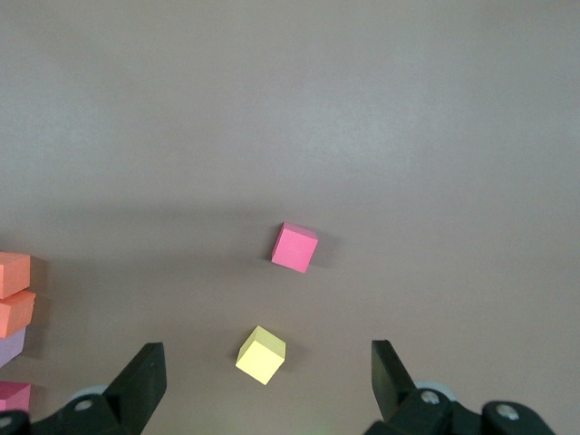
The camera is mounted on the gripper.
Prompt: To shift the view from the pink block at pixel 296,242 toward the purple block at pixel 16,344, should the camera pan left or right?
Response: left

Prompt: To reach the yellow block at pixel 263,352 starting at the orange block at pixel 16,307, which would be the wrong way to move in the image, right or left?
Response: left

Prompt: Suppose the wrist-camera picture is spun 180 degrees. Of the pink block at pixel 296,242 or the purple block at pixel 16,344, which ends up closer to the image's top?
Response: the purple block

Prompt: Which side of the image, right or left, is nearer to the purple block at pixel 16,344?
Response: left

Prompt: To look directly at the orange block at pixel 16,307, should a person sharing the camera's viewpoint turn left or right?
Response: left

